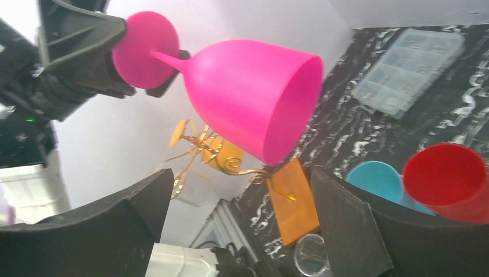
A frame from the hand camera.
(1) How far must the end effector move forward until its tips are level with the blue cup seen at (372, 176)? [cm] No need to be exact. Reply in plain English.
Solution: Approx. 13 cm.
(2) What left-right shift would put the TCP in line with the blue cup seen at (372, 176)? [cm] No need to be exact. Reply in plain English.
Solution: Roughly 21 cm to the right for the blue cup seen at (372, 176).
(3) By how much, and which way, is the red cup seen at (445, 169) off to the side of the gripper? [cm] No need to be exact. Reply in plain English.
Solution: About 28 cm to the right, I think.
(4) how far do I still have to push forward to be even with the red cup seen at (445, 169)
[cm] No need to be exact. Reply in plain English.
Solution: Around 10 cm to go.
